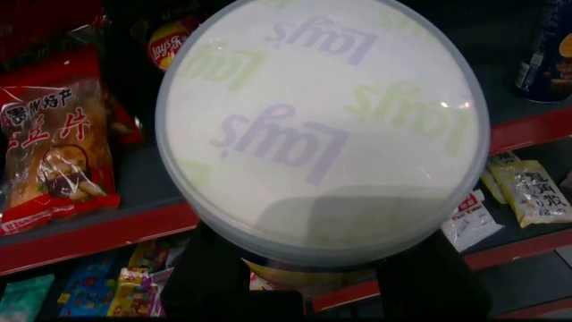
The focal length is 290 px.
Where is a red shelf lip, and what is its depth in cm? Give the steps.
Location: (154, 224)
Edge pixels: (94, 225), (100, 250)
Apparent span = sqrt((100 - 94)^2 + (250 - 225)^2) = 26 px
Real span ≈ 3.8 cm
Depth = focal length * real span / apparent span = 290 * 3.8 / 26 = 42.4 cm
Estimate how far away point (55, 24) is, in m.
0.486
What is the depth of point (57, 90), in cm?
44.8
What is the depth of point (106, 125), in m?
0.505
